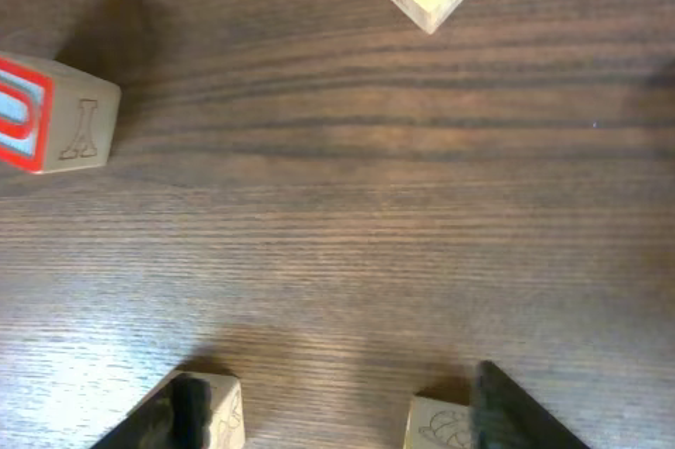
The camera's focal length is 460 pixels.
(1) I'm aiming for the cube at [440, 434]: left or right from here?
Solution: The cube at [440, 434]? right.
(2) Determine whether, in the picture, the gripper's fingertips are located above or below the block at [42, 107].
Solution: In the picture, the gripper's fingertips are below the block at [42, 107].
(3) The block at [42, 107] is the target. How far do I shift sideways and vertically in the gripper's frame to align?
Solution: It's 8.1 centimeters to the left and 4.8 centimeters up.
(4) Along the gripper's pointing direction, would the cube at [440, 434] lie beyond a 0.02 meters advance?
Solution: yes
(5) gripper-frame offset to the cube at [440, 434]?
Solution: The fingertips will meet the cube at [440, 434] after a gripper-frame move of 3.8 centimeters to the right, 4.8 centimeters down and 3.2 centimeters forward.
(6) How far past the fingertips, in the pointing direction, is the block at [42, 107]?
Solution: About 6.5 centimeters, forward only.
